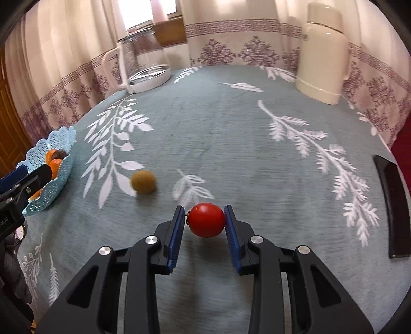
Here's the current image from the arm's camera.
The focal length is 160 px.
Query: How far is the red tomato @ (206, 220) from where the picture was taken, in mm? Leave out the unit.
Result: 105
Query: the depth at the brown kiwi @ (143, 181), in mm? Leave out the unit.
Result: 153
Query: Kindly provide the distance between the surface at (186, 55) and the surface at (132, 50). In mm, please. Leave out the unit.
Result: 257
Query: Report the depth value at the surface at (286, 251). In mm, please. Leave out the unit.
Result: 68
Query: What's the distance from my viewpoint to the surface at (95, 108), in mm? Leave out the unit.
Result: 373
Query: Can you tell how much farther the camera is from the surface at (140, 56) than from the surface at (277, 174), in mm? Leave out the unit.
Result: 193
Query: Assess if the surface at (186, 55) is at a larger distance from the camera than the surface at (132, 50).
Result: Yes
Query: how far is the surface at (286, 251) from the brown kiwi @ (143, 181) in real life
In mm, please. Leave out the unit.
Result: 140
